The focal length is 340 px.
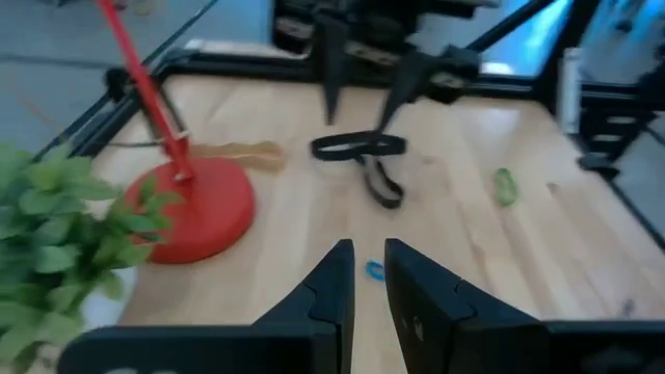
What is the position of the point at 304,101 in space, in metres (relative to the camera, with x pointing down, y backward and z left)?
(-0.158, -0.594, 0.053)

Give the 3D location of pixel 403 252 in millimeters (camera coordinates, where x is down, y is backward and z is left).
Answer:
(17, -93, -19)

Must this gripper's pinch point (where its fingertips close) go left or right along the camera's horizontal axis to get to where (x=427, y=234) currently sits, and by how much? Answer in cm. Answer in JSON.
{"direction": "right", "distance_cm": 9.7}

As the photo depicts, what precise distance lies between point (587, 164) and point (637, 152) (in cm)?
213.1

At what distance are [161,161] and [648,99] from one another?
87.0 cm

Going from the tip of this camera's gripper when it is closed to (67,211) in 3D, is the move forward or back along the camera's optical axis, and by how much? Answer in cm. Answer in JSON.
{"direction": "forward", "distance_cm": 9.7}

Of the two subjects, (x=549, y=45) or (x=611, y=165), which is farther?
(x=549, y=45)

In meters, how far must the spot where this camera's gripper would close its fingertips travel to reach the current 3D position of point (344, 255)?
0.020

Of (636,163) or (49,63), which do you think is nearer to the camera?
(636,163)

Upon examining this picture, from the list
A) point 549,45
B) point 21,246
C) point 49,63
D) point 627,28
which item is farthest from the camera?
point 627,28

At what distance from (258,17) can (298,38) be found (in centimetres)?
356.5

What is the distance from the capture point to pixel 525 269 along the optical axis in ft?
1.191

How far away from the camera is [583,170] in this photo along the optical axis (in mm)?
497

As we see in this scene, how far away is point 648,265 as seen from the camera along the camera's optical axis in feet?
1.234

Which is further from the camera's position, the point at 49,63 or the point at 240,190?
the point at 49,63

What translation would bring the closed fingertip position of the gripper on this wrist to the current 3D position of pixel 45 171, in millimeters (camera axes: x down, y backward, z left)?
(-30, -85, 180)

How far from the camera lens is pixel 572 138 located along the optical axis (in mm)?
561

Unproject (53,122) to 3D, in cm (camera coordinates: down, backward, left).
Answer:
(-40.9, -198.5, 168.0)

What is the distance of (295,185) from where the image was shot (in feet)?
1.436

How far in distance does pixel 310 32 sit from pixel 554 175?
1.344 feet

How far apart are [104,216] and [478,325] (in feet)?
0.907

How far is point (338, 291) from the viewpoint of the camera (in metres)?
0.070

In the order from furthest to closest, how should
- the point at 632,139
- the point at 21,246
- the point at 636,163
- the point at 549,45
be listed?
the point at 636,163 > the point at 632,139 > the point at 549,45 > the point at 21,246

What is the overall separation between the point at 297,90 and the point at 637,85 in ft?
2.240

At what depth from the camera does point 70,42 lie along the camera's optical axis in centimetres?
277.5

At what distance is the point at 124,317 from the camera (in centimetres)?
30.0

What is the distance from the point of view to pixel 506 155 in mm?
514
